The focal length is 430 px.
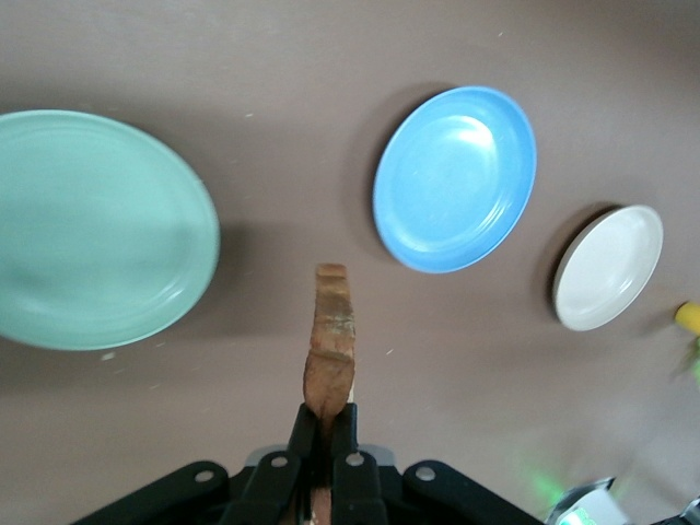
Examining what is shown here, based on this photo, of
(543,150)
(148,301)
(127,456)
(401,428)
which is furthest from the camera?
(401,428)

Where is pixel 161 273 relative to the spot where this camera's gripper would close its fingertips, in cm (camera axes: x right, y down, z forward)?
(-16.3, -5.6, 21.7)

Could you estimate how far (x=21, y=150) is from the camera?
301 mm

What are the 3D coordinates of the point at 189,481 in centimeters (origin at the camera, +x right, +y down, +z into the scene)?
(-4.1, 5.4, 10.6)

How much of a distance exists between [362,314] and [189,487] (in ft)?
1.31

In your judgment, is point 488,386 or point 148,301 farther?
point 488,386

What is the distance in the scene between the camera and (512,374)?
672 mm

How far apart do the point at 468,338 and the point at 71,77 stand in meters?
0.52

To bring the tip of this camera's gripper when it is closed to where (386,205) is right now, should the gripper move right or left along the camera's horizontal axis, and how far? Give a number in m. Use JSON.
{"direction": "right", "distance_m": 0.044}

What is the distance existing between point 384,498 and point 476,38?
42.9cm

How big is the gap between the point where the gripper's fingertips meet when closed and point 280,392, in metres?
0.36

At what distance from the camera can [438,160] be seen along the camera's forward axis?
0.44m

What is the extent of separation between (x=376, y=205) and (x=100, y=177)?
240 millimetres

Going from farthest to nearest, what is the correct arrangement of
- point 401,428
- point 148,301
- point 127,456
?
point 401,428, point 127,456, point 148,301

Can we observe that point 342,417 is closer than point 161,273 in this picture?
Yes

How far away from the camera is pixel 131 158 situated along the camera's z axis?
0.33 metres

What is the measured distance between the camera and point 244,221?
39.9 centimetres

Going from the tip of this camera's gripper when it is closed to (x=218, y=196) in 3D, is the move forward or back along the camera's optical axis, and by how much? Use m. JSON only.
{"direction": "forward", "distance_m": 0.216}

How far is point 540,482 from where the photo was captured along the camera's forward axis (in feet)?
2.89

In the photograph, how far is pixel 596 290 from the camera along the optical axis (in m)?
0.66

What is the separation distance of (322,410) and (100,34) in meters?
0.32

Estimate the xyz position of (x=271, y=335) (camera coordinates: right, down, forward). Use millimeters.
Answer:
(-90, 75, 465)

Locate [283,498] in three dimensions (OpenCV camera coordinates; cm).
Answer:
(-1.6, 5.4, 9.9)

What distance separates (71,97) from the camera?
309 millimetres

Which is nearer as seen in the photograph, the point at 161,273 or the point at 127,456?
the point at 161,273

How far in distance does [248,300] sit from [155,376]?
0.404 ft

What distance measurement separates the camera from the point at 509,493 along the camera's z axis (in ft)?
2.78
